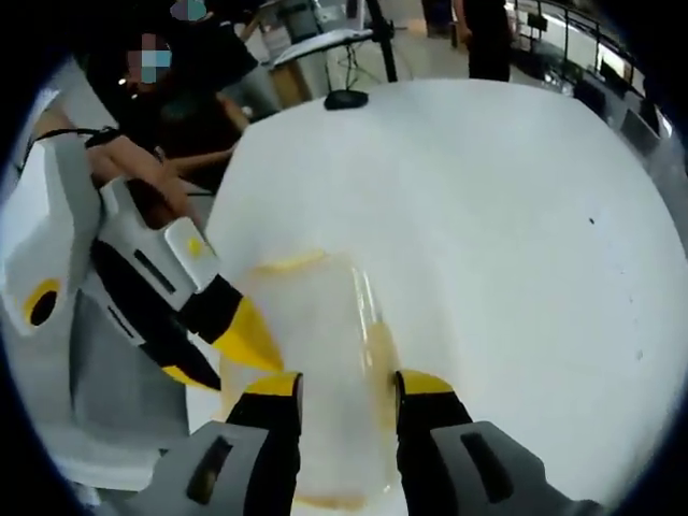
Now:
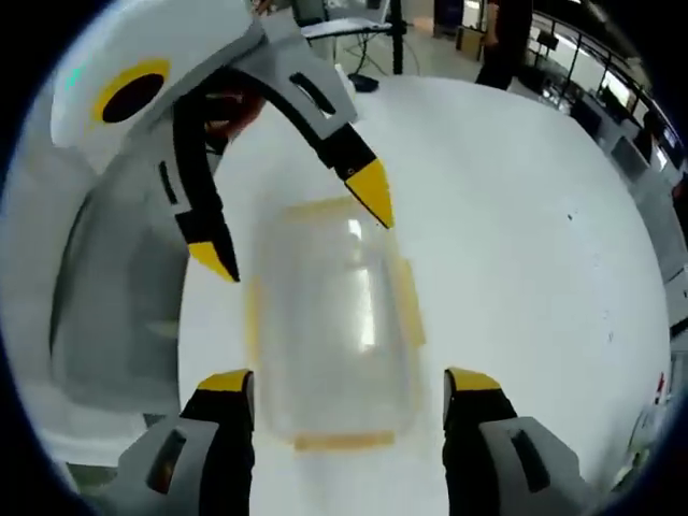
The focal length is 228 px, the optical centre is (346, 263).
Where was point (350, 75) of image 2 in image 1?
[337, 93]
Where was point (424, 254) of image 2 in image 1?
[419, 288]
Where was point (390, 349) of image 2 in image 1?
[383, 397]
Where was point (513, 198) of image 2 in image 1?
[522, 204]
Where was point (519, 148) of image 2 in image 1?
[524, 143]
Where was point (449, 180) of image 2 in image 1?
[448, 194]
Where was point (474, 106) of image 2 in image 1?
[470, 104]
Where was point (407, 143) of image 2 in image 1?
[399, 158]
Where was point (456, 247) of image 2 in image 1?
[457, 276]
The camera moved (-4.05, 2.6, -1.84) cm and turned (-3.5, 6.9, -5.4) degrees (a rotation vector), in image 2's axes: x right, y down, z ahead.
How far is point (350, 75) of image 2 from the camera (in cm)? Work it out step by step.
Match in image 1: (337, 93)
Lens distortion: too large to triangulate
Depth ~ 39.3 cm
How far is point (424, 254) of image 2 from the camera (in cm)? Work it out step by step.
Match in image 1: (419, 288)
Lens distortion: small
Corrected for the turn = (419, 288) rotated by (3.5, -6.9, 5.4) degrees = (388, 279)
Parallax in x = 388 - 424 = -36 px
Pixels from centre = 388 - 346 = 42 px
Depth = (focal length * move right - pixels from centre * move ahead) / parallax = (228 * (-4.05) - 42 * (-1.84)) / (-36) = (-923.4 - (-77.28)) / (-36) = -846.12 / (-36) = 23.5 cm
